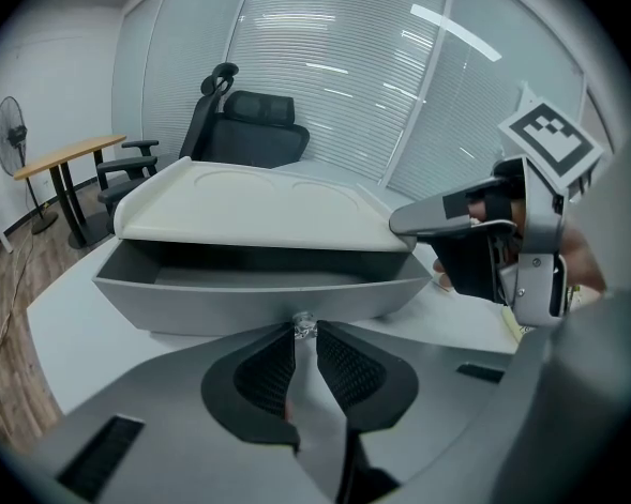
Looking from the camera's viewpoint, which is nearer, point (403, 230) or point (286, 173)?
point (403, 230)

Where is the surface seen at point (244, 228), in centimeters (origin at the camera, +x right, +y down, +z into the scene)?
(-4.5, -1.5, 9.6)

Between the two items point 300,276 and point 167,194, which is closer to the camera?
point 167,194

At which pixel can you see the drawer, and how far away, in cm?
[263,294], 9.2 cm

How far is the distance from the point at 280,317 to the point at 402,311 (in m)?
0.143

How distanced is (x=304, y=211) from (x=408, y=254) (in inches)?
4.35

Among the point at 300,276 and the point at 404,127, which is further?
the point at 404,127

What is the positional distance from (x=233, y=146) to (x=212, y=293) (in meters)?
0.806

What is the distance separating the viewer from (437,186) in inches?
27.79

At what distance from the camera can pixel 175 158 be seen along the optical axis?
0.921m

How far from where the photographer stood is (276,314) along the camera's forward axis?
10.6 cm

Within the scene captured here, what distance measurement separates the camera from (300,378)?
3.80 inches

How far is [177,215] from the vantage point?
3.31 inches

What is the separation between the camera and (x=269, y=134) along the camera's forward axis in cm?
63.6

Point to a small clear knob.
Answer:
(303, 324)

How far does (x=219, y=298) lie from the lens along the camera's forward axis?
0.084 meters

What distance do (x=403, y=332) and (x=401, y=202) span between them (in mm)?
610

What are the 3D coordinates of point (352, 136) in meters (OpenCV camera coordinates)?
(0.188, -0.556, 0.671)

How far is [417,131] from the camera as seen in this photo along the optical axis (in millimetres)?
588
